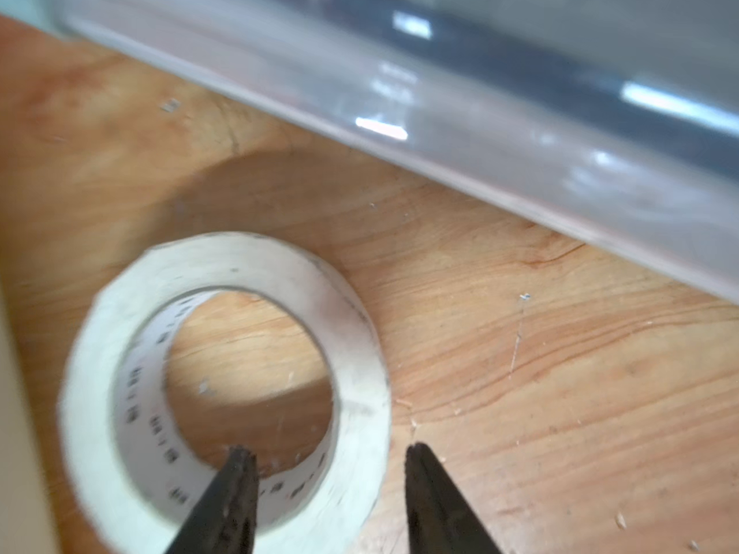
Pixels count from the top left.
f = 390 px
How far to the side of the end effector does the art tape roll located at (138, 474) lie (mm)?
70 mm to the left
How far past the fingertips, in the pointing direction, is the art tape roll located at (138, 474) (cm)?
approximately 2.8 cm
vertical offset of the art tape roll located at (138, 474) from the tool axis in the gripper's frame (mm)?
44 mm down
